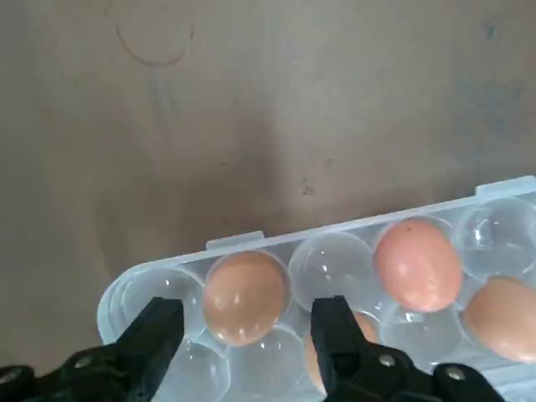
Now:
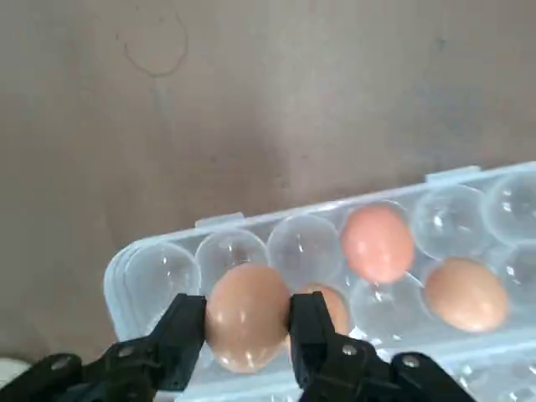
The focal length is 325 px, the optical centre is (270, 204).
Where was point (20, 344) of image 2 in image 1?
out of view
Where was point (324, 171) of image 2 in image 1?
[351, 179]
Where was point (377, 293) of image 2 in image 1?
[407, 314]
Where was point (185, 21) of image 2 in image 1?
[189, 0]
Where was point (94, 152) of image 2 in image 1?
[81, 158]
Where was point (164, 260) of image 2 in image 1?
[167, 282]
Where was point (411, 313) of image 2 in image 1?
[447, 338]
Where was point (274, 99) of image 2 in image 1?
[295, 95]
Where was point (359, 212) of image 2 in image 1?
[397, 229]
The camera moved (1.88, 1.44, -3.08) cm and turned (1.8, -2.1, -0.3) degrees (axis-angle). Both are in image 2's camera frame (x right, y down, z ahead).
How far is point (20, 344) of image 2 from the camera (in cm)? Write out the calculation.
In image 1: out of view, so can't triangulate
Estimated depth ≈ 25.4 cm
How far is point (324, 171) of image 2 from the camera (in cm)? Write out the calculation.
In image 1: (351, 179)
Lens distortion: small
Corrected for the turn = (351, 179) rotated by (-1.8, 2.1, 0.3) degrees = (364, 190)
Parallax in x = 364 − 324 = 40 px
Pixels from centre = 364 − 270 = 94 px
Depth = (focal length × move right − pixels from centre × move ahead) / parallax = (325 × 1.88 − 94 × (-3.08)) / 40 = (611 − (-289.52)) / 40 = 900.52 / 40 = 22.5 cm
